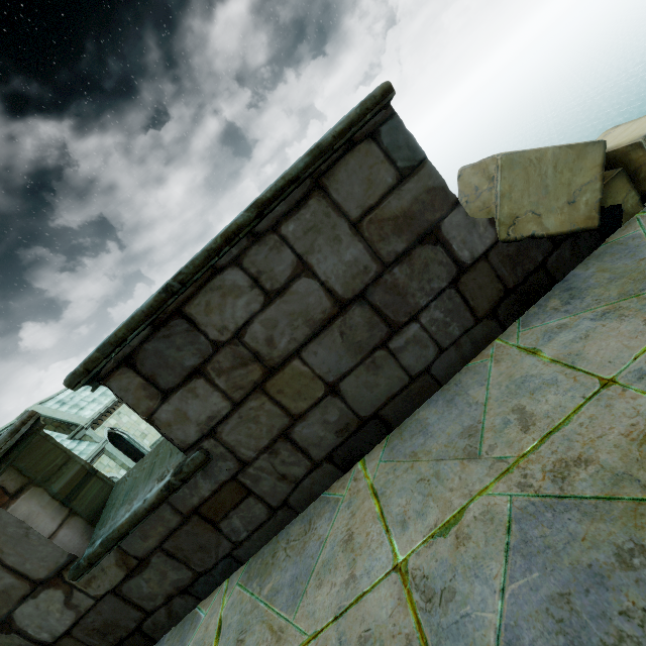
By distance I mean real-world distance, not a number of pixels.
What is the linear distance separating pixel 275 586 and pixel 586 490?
1665mm

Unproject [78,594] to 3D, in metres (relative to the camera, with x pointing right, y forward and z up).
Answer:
(-1.56, 2.06, -1.73)

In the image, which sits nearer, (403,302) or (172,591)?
(403,302)

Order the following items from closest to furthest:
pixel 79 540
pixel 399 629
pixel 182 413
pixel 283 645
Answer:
pixel 399 629 < pixel 283 645 < pixel 182 413 < pixel 79 540

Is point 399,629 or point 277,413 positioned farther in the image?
point 277,413

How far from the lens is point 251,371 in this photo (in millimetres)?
1941

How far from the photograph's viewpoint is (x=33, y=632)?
2059mm

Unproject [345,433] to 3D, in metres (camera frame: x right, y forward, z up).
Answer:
(0.15, 2.11, -0.72)

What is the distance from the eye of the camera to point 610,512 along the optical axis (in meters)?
1.07

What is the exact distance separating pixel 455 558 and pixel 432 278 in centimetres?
141

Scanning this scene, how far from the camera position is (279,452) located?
2.07m

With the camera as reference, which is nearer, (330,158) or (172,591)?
(330,158)

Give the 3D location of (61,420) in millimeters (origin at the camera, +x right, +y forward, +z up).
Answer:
(-16041, 19781, -5965)

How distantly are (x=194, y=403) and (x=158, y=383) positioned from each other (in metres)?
0.23

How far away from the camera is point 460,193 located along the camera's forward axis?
236 cm

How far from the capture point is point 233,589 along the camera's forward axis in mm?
2064

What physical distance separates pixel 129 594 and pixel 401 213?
2.97 metres

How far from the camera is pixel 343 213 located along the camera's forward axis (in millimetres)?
1850

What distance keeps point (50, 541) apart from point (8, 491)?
15.8 inches

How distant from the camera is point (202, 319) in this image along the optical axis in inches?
72.8

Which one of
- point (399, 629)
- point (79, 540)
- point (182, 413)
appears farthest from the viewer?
point (79, 540)

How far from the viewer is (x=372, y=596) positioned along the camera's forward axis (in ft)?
4.61

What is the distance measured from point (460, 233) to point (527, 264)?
51 centimetres
